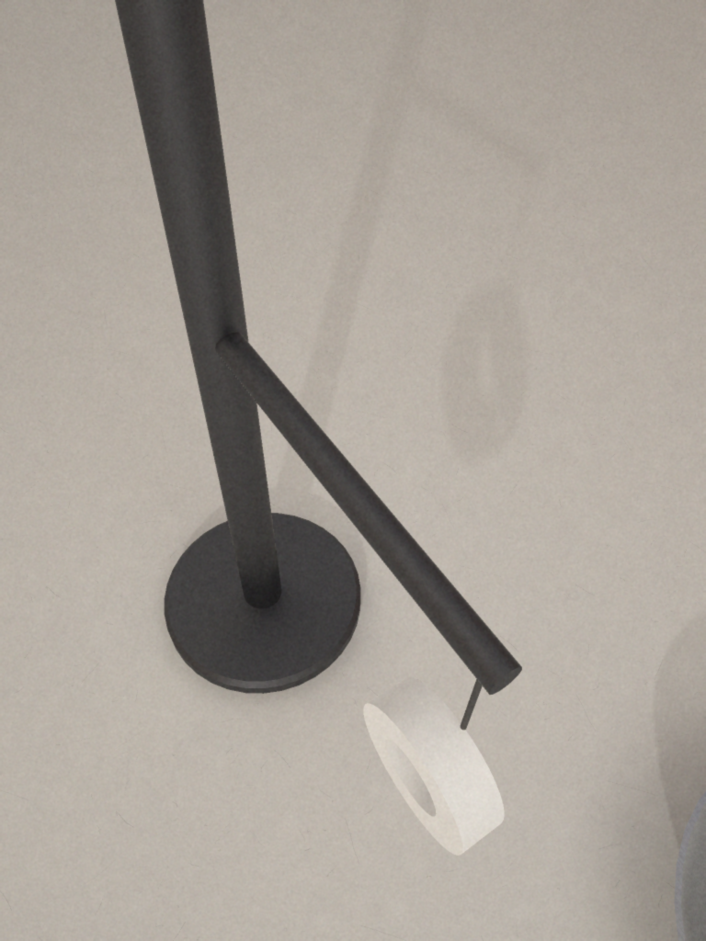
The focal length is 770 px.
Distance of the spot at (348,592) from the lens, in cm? 48.8 centimetres.
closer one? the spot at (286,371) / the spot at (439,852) The spot at (439,852).
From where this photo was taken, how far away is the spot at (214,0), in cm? 104.4 centimetres.
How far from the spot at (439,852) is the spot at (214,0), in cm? 107.6 centimetres.
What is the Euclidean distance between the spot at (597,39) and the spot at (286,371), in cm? 69.5 centimetres.
